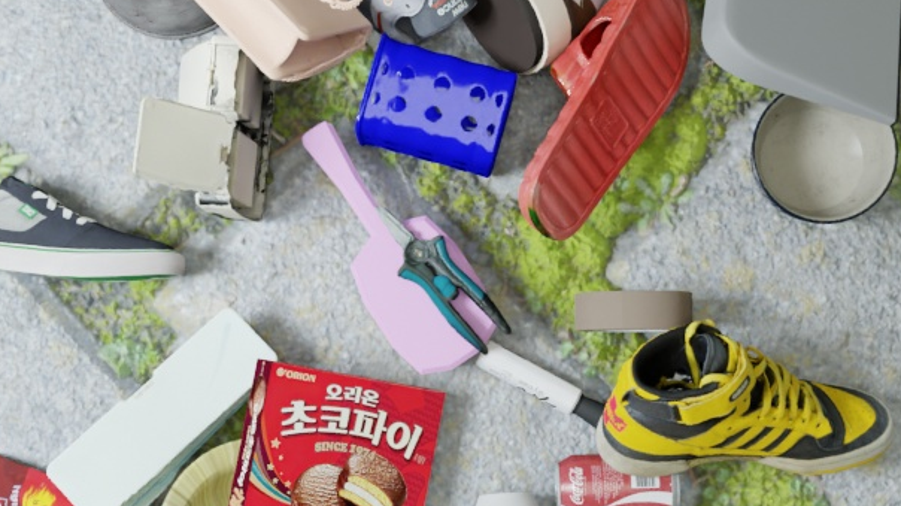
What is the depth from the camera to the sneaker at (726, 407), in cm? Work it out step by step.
Opposite edges: (600, 420), (891, 420)
True size across the line of sight ≈ 22.5 cm
Size in pixels = 891 - 600 = 291 px
Focal length ≈ 1370 px
Depth = focal length × true size / size in pixels = 1370 × 22.5 / 291 = 105.9 cm
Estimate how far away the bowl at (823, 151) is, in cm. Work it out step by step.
Opposite edges: (751, 159), (896, 159)
True size across the line of sight ≈ 11.9 cm
Size in pixels = 896 - 751 = 145 px
Depth = focal length × true size / size in pixels = 1370 × 11.9 / 145 = 112.4 cm
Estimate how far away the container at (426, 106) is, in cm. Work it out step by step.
Opposite edges: (364, 88), (504, 128)
True size across the line of sight ≈ 11.9 cm
Size in pixels = √((504 - 364)² + (128 - 88)²) = 146 px
Depth = focal length × true size / size in pixels = 1370 × 11.9 / 146 = 111.7 cm
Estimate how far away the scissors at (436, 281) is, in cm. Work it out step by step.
Opposite edges: (379, 208), (505, 332)
True size across the line of sight ≈ 14.3 cm
Size in pixels = √((505 - 379)² + (332 - 208)²) = 177 px
Depth = focal length × true size / size in pixels = 1370 × 14.3 / 177 = 110.7 cm
